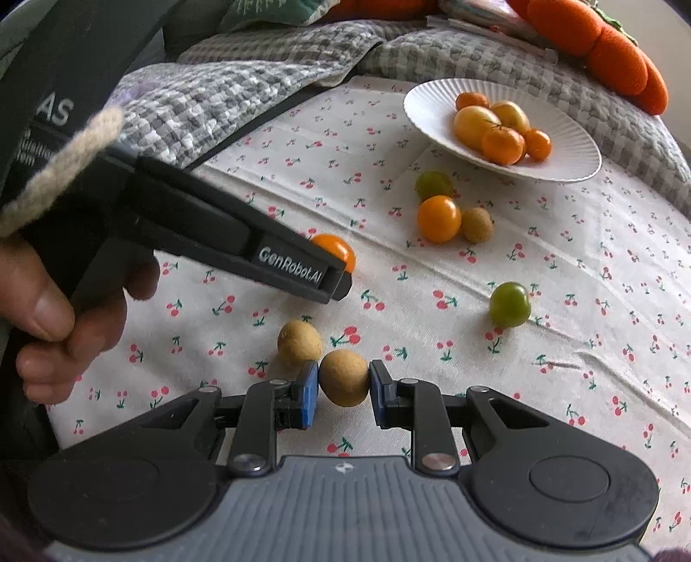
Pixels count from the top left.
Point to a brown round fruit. 344,377
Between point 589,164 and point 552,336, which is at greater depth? point 589,164
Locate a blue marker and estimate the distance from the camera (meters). no blue marker in view
